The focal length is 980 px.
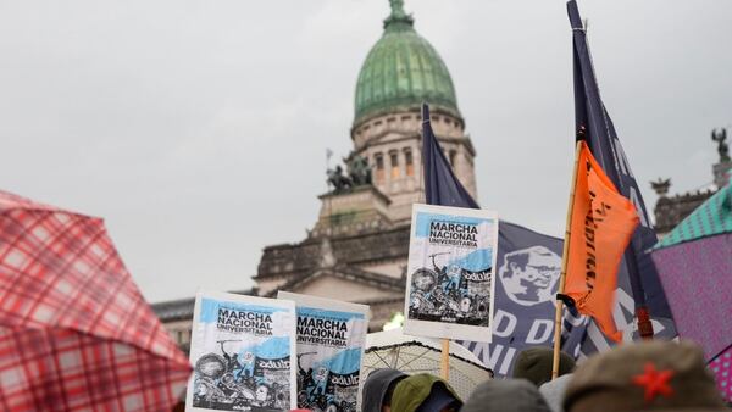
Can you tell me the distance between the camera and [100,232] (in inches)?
130

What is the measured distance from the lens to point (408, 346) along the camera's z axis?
788cm

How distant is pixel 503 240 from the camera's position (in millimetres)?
9062

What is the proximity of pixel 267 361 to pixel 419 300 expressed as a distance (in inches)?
49.5

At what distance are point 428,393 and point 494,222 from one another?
205 centimetres

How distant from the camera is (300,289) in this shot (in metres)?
51.3

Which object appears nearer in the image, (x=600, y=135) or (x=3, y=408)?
(x=3, y=408)

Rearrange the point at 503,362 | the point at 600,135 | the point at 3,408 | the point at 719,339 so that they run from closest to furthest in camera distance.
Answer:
1. the point at 3,408
2. the point at 719,339
3. the point at 600,135
4. the point at 503,362

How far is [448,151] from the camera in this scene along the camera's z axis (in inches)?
2633

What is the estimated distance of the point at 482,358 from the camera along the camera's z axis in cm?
868

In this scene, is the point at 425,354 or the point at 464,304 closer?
the point at 464,304

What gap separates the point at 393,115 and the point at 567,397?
2476 inches

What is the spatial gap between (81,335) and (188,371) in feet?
1.16

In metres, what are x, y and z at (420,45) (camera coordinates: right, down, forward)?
(3.68, -10.88, 66.38)

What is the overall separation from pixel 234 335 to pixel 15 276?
246 cm

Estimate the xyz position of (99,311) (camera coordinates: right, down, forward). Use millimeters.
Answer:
(-837, 331, 3070)

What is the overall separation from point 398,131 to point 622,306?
58.0m

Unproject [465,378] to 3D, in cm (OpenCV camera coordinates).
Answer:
(75, 130, 739)

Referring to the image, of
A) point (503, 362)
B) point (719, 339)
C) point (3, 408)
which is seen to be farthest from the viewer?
point (503, 362)

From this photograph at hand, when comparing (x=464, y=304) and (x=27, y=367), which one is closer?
(x=27, y=367)

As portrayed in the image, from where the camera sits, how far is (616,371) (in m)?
1.98

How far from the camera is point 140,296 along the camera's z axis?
319 cm

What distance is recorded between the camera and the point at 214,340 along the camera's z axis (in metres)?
5.54
